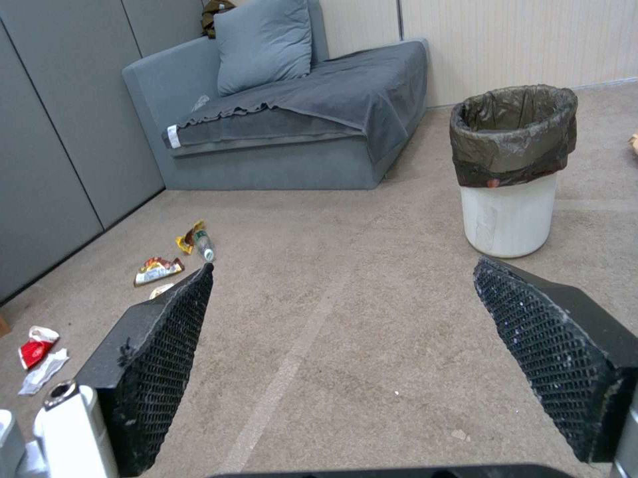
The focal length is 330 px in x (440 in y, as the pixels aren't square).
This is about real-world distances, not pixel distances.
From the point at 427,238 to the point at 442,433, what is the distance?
467 mm

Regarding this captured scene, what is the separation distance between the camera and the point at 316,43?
178.9 centimetres

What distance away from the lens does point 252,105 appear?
1.362 m

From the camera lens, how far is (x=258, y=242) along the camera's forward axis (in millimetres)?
1125

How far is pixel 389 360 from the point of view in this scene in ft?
2.075

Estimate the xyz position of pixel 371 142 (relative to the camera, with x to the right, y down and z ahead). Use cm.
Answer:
(18.4, -26.3, 112.0)

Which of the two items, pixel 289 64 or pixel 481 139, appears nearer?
pixel 481 139

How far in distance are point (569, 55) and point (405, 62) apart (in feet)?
2.354

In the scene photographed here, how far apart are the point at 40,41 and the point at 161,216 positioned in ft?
2.348

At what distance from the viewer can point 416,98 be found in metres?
1.374

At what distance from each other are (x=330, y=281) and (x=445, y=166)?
24.31 inches

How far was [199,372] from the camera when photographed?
0.727 meters

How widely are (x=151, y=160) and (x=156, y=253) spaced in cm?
72.2

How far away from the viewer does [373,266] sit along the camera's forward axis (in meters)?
0.863

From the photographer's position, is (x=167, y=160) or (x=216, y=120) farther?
(x=167, y=160)

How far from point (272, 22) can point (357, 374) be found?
1.528 m

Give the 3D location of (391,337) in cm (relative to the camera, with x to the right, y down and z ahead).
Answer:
(15.2, 14.3, 67.0)

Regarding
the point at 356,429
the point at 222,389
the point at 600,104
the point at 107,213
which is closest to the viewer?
the point at 356,429

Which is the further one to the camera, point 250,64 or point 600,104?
point 250,64

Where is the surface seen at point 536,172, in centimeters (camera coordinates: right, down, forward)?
(45.7, -11.3, 67.6)

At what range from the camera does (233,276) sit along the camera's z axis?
1000 millimetres

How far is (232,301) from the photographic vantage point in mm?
903

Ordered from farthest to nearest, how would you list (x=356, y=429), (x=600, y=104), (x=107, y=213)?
(x=107, y=213)
(x=600, y=104)
(x=356, y=429)
